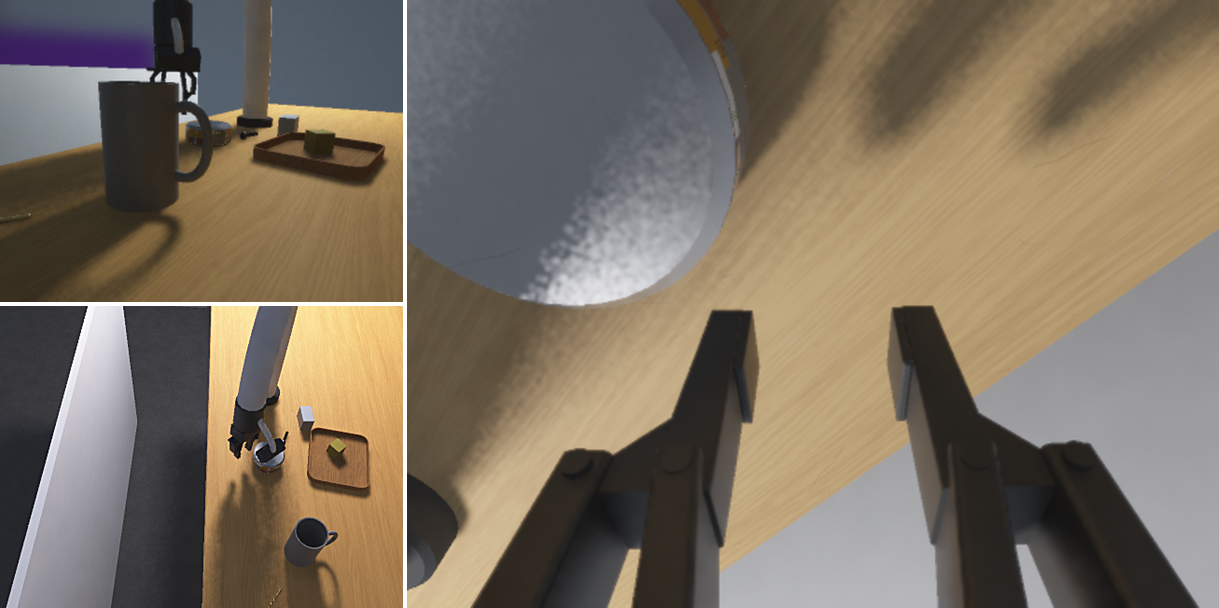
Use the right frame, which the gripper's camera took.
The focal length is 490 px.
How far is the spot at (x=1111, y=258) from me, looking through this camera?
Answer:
15.3cm
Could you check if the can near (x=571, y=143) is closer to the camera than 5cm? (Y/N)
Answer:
N
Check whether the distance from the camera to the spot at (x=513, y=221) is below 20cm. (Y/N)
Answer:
Y
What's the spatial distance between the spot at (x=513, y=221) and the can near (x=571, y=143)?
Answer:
2.4cm
